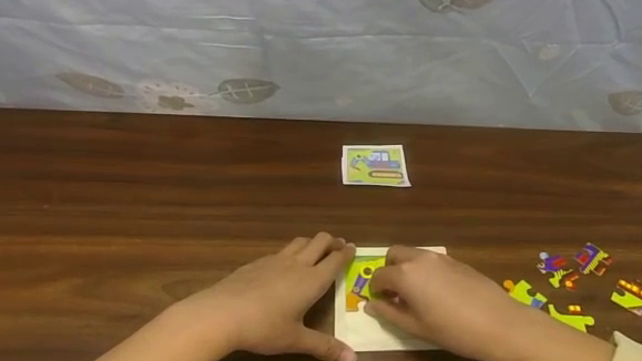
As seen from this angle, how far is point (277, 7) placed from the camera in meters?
0.504

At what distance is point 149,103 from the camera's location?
65.9 cm

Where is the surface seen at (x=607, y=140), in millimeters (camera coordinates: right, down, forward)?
(383, -56, 667)

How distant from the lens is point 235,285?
42.4cm

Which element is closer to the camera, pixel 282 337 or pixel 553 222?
pixel 282 337

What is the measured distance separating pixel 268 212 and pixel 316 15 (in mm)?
228

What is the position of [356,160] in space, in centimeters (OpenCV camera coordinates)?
(4.1, -2.6, 62.2)

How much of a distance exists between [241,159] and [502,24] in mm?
332

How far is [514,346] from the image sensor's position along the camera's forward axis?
0.368 m

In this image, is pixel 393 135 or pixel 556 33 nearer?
pixel 556 33

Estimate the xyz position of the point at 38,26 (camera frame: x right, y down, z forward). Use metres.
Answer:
(-0.269, -0.166, 0.549)

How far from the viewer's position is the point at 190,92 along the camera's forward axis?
2.072ft

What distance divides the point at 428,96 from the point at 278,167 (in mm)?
196

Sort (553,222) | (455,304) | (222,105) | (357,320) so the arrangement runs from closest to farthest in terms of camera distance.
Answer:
1. (455,304)
2. (357,320)
3. (553,222)
4. (222,105)

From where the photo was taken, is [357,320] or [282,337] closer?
[282,337]

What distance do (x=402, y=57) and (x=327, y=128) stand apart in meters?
0.151

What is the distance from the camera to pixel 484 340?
1.245 ft

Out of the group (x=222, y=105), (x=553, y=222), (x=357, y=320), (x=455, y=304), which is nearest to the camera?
(x=455, y=304)

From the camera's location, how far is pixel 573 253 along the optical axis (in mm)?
535

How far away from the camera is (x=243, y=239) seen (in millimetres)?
559

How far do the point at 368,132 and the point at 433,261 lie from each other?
274mm

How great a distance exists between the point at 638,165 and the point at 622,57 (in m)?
0.170

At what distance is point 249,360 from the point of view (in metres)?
0.472
